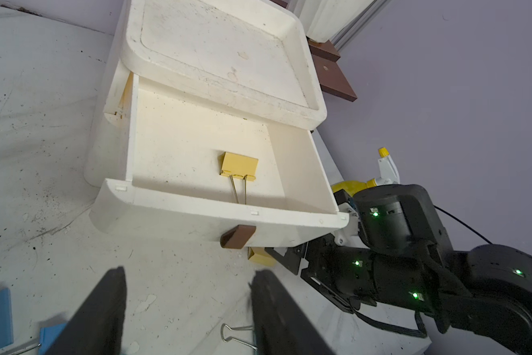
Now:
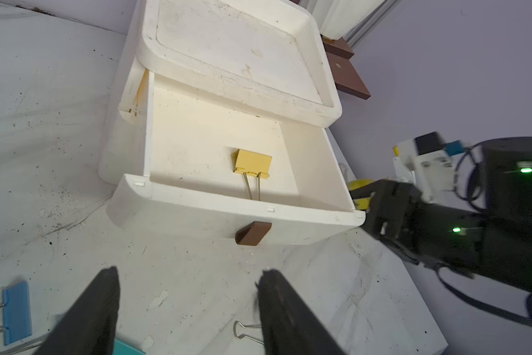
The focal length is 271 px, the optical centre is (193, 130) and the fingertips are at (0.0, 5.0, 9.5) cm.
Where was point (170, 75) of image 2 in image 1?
[155, 77]
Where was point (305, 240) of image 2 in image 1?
[291, 242]
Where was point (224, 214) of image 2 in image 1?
[207, 218]
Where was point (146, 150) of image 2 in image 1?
[129, 154]
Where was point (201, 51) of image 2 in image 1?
[186, 54]
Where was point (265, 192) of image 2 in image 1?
[251, 195]
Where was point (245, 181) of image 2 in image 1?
[231, 183]
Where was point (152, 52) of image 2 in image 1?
[136, 55]
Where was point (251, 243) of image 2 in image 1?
[235, 247]
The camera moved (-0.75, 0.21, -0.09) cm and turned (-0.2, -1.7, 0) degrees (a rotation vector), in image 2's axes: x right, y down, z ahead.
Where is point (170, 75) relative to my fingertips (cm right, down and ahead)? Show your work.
Match in image 1: (155, 77)
Lens distortion: small
Without the rotation = (155, 77) rotated by (0.2, 1.7, 0) degrees = (163, 76)
Parallax in x = 163 − 170 = -7 px, too small to triangulate
Estimated depth ≈ 27.4 cm
Right of the camera ≈ -2.3 cm
Down from the camera ≈ -5.2 cm
From the fingertips = (right, down, depth) − fingertips = (-2.3, -5.2, 27.4) − (0.0, 5.0, 9.5) = (-2.3, -10.2, 17.9) cm
Would the fingertips close on that exact spot? no
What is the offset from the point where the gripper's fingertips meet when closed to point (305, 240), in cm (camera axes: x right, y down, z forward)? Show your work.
Match in image 1: (291, 242)
Lens distortion: small
Without the rotation = (291, 242) rotated by (0.2, 1.7, 0) degrees = (300, 242)
Parallax in x = 300 − 305 = -5 px, too small to triangulate
Estimated depth ≈ 31.2 cm
Right of the camera ≈ 12.9 cm
Down from the camera ≈ 11.8 cm
From the fingertips = (right, down, depth) − fingertips = (12.9, 11.8, 31.2) − (0.0, 5.0, 9.5) = (12.9, 6.8, 21.7) cm
Would the fingertips close on that exact spot? no
